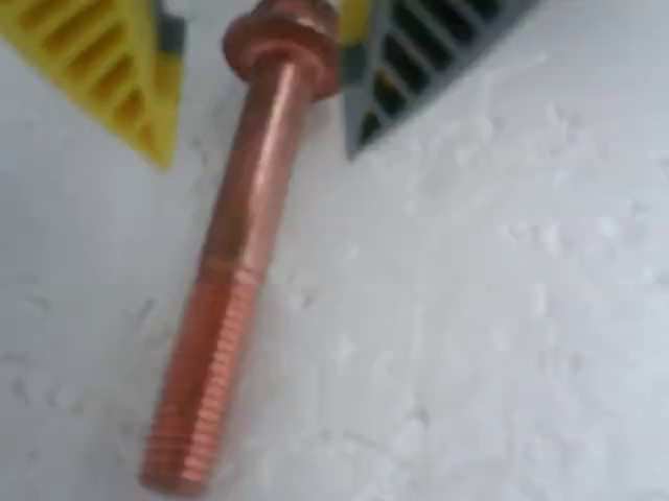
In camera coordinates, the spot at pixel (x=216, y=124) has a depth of 5.3 in.
